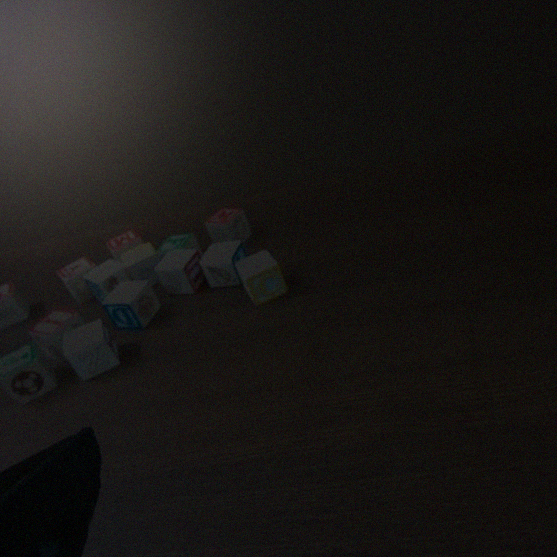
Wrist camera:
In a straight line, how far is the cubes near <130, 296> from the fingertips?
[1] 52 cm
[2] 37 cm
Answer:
2
